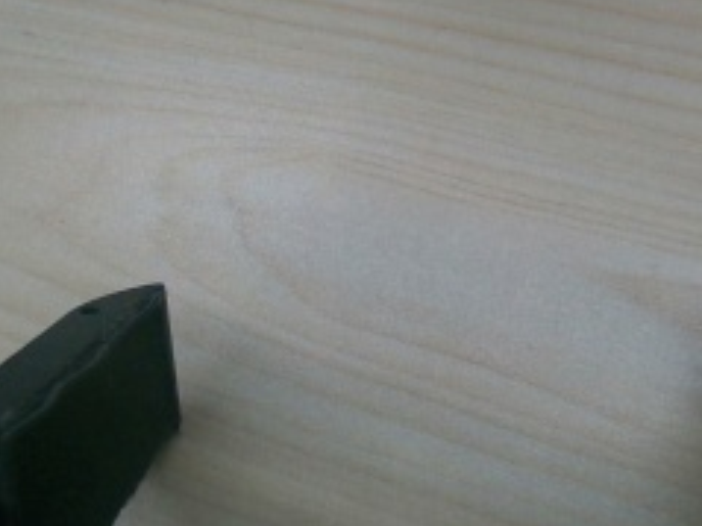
depth to the spot at pixel [632, 498] = 4 inches
the spot at pixel [130, 292] range from camera = 3 inches
measured depth of the spot at pixel [342, 454] = 4 inches
less depth (the spot at pixel [389, 124] vs the spot at pixel [151, 524]) = The spot at pixel [151, 524]
direct distance the spot at pixel [151, 524]–the spot at pixel [632, 498] = 3 inches
the spot at pixel [215, 233] camera distance = 5 inches
depth of the spot at pixel [139, 324] = 3 inches
